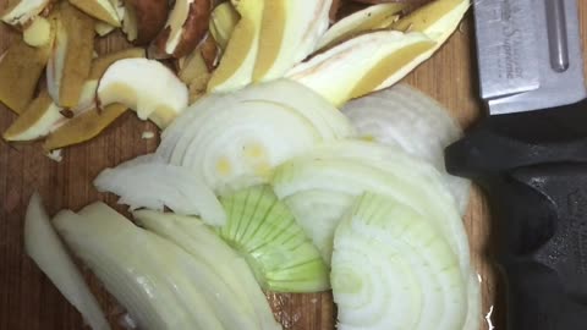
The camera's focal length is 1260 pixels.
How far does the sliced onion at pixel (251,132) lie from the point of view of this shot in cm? About 51.4 cm.
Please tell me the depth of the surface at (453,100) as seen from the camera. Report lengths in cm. About 52.1 cm.
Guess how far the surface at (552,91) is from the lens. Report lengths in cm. About 49.2 cm.
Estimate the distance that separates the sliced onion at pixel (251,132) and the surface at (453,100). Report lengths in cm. About 8.5 cm.
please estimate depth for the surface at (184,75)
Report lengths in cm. About 53.0 cm.
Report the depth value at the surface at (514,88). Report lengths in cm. About 49.4 cm.
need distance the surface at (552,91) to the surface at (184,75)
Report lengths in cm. About 15.2 cm.
